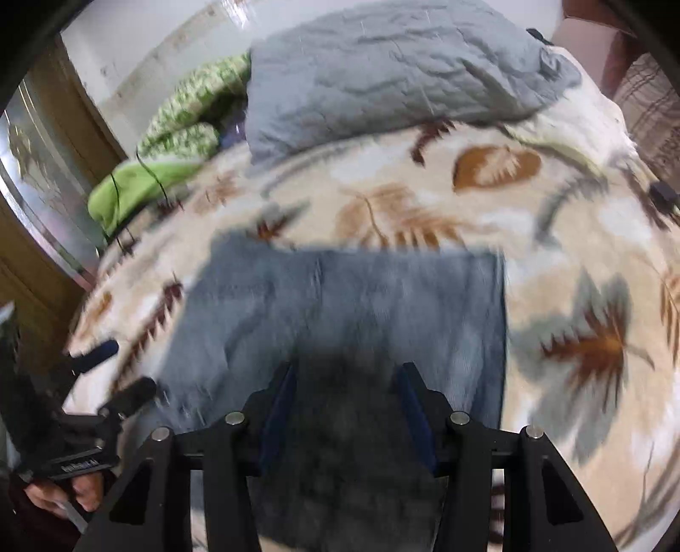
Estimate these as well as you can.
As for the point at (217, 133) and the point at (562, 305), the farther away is the point at (217, 133).
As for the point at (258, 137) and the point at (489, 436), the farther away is the point at (258, 137).
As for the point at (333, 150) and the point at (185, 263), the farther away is the point at (333, 150).
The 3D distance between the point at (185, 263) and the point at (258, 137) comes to 270mm.
